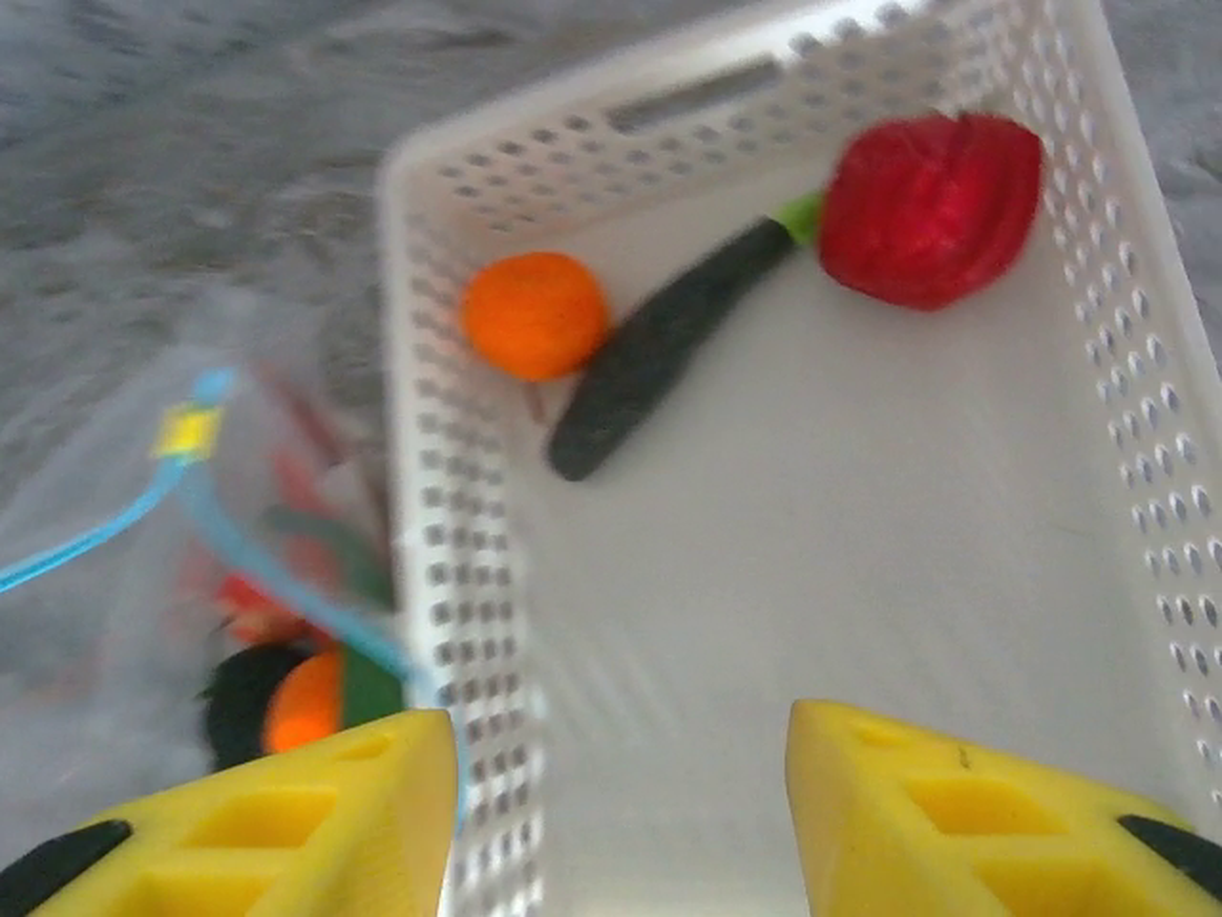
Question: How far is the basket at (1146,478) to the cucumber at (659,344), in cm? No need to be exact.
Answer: 18 cm.

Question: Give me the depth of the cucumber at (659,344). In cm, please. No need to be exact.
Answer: 31 cm.

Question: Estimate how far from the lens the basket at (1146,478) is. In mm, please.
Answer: 237 mm.

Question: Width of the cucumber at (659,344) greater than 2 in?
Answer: No.

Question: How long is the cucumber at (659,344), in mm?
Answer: 148 mm.

